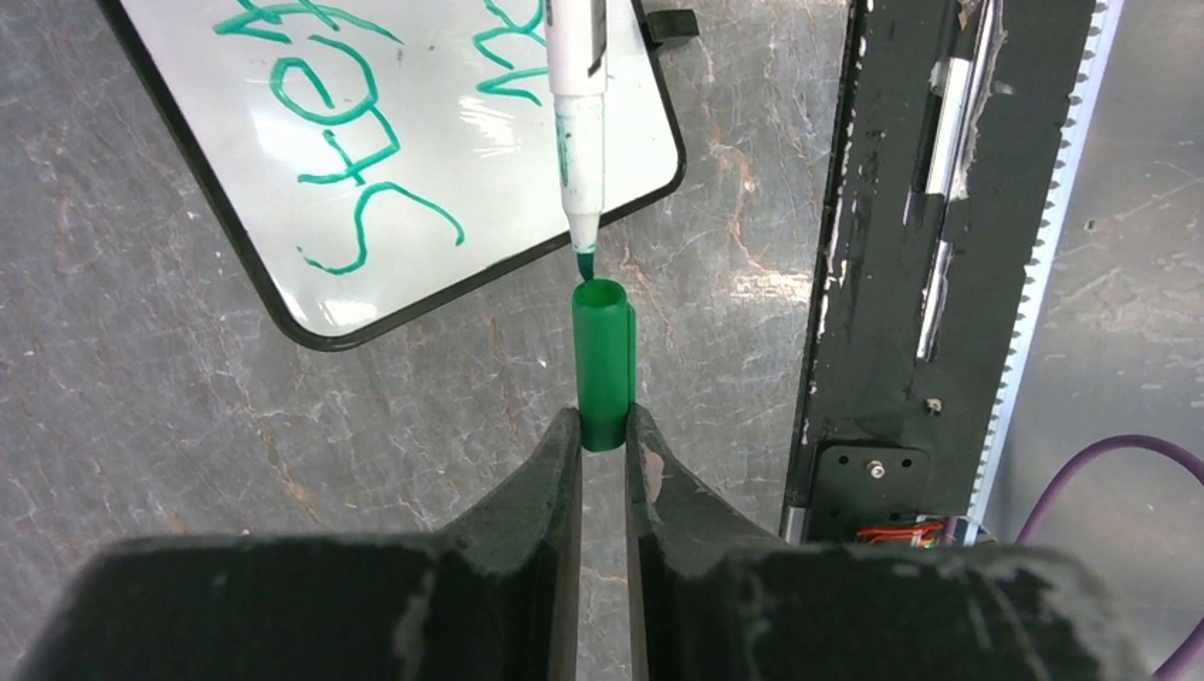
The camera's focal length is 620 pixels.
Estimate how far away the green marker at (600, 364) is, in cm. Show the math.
Real span ≈ 1.2 cm
Opposite edges: (577, 364), (635, 364)
Span in the image = 635 − 577 = 58 px
Distance from the camera = focal length × real span / span in the image = 620 × 1.2 / 58 = 12.8 cm
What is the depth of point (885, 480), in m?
0.395
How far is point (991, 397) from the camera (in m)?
0.376
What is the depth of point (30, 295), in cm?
38.2
